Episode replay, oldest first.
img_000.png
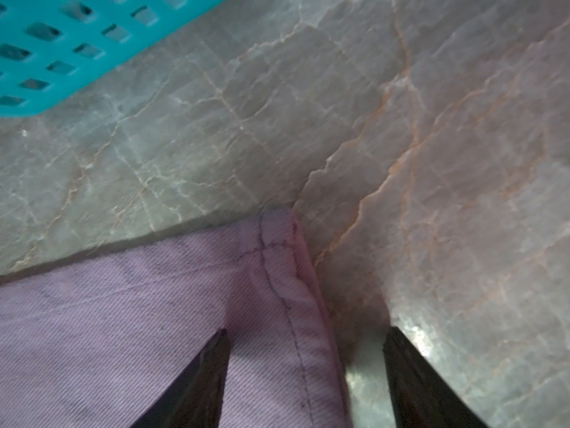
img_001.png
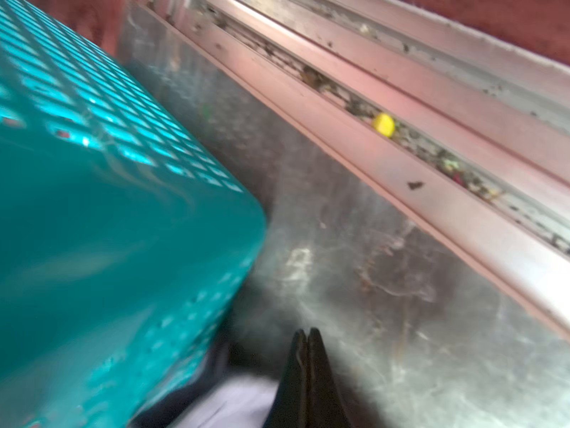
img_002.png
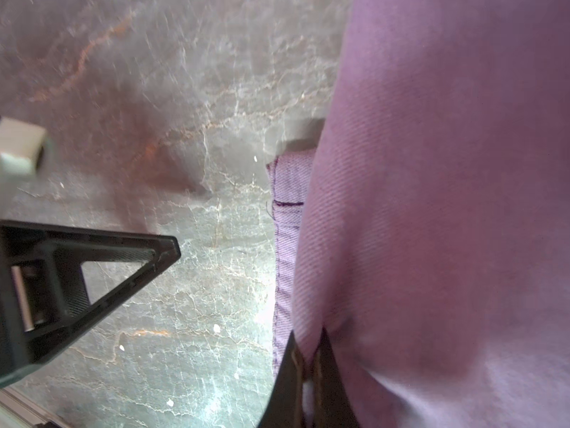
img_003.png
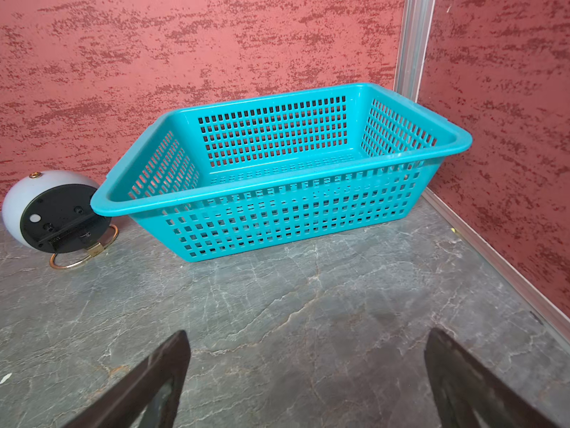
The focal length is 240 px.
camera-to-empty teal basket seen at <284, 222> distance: 25.6 centimetres.
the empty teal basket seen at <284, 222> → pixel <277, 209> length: 2.3 centimetres.
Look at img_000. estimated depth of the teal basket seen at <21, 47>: 7.0 centimetres.
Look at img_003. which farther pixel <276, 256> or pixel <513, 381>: Pixel <276, 256>.
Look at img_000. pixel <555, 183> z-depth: 8.1 centimetres.
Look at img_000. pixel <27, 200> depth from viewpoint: 11.3 centimetres.
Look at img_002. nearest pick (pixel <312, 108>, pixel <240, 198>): Pixel <312, 108>.
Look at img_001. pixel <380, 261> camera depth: 9.2 centimetres.
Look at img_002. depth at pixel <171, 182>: 22.2 centimetres.
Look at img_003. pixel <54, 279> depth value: 30.2 centimetres.
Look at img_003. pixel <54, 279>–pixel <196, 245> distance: 18.2 centimetres.
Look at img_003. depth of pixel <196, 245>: 26.3 centimetres.
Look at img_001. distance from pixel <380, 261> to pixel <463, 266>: 2.7 centimetres.
